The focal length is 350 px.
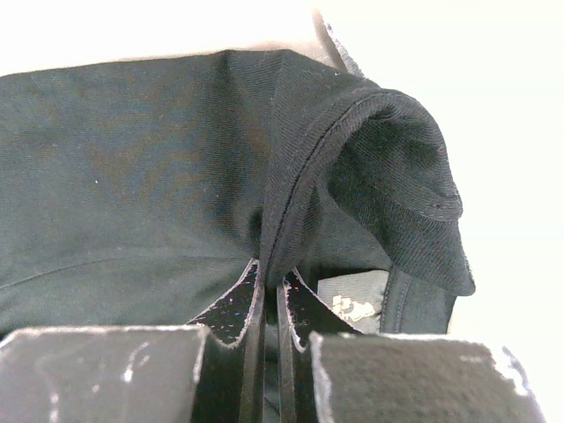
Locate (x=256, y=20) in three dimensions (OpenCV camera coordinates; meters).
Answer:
(-0.010, -0.074, 0.130)

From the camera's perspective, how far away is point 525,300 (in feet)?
0.559

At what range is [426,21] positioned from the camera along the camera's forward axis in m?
0.126

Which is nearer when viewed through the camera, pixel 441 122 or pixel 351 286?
pixel 441 122

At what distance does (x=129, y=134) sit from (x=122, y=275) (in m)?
0.069

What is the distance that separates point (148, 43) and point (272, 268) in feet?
0.330

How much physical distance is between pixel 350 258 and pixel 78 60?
5.70 inches

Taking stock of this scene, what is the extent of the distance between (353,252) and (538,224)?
8.3 cm

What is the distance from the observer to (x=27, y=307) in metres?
0.173

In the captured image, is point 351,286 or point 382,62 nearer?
point 382,62

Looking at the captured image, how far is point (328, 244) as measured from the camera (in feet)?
0.526

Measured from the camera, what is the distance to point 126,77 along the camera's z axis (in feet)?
0.453

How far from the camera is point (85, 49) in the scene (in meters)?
0.137

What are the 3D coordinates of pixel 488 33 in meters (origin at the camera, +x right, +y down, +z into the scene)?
(0.076, -0.067, 0.126)

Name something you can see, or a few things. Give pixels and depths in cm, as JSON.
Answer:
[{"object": "small label", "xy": [353, 305], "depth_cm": 17.3}, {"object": "black t-shirt", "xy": [132, 176], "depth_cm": 15.1}]

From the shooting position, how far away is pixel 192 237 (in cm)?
15.9

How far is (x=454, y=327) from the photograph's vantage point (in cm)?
18.0

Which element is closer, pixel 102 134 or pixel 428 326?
pixel 102 134
